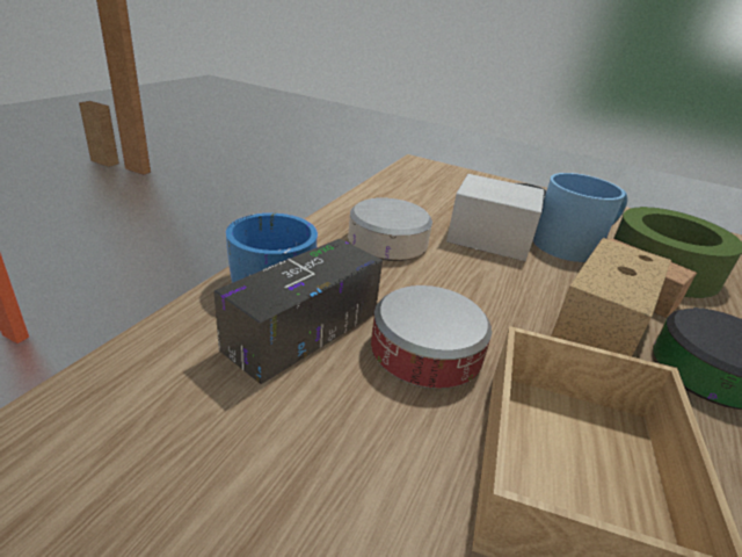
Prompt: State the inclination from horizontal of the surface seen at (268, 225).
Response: Roughly 89°

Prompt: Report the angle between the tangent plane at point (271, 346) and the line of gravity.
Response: Roughly 0°

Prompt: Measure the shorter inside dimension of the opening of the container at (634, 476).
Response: Roughly 0.097 m

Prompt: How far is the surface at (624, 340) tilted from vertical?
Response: Roughly 0°

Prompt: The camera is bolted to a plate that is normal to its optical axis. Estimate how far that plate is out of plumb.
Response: Roughly 31°

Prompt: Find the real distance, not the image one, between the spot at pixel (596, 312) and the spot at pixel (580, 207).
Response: Roughly 0.172 m

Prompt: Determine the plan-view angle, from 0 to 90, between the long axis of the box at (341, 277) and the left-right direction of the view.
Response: Roughly 50°

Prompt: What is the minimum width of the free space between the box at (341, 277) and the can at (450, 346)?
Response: Roughly 0.014 m

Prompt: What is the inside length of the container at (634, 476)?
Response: Roughly 0.126 m

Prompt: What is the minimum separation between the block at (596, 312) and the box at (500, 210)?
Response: Roughly 0.064 m

